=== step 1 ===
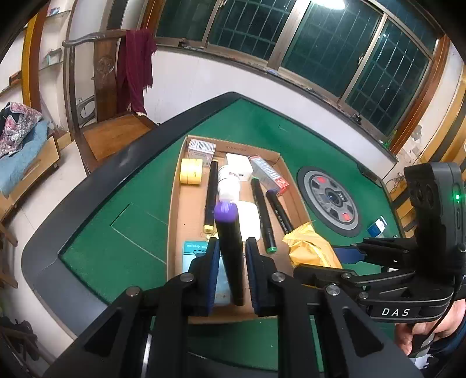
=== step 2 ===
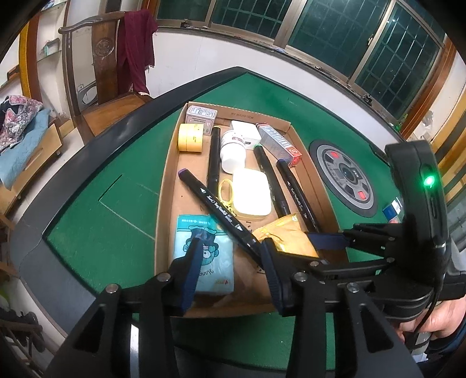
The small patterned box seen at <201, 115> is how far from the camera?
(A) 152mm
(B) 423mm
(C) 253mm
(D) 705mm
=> C
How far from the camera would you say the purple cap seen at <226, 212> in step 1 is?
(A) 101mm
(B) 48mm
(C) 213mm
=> A
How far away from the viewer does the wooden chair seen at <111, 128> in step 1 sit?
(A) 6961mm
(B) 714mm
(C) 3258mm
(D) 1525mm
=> B
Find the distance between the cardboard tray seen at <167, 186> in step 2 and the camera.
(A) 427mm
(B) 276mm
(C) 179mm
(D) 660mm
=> C
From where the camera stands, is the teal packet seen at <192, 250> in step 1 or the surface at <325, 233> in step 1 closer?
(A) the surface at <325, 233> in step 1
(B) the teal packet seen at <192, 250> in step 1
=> B
